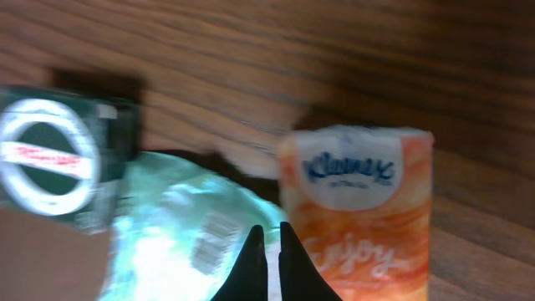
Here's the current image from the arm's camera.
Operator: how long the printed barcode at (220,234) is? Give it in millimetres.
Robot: It's 24 mm long.
